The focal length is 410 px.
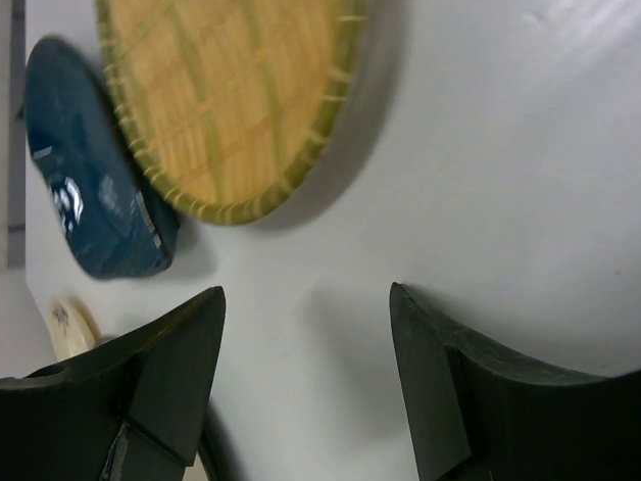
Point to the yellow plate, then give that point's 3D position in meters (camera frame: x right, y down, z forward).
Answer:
(228,89), at (-0.043, -0.070, 0.187)

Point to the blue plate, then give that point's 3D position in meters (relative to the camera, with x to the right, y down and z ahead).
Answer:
(85, 171), at (-0.150, -0.044, 0.256)

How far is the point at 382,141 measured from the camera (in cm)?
14.4

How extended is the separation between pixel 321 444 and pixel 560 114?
181 millimetres

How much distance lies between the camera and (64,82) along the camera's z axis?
24.3 centimetres

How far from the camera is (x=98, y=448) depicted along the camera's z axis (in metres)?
0.066

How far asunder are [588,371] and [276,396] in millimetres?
157

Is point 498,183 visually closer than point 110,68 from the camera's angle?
Yes

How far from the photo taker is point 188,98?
20.7 cm

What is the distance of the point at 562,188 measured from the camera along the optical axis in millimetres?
108

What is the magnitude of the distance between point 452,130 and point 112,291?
1.148 feet

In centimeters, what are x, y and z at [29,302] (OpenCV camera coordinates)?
(-46.2, 9.9, 63.2)

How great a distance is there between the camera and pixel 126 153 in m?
0.221

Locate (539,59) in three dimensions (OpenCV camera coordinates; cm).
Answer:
(5.8, -4.8, 10.6)

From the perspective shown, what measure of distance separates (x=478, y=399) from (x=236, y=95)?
0.163 metres

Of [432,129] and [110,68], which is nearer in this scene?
[432,129]

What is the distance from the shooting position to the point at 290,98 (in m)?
0.158

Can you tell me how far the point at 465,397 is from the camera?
0.240 feet

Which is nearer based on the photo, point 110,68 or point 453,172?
point 453,172
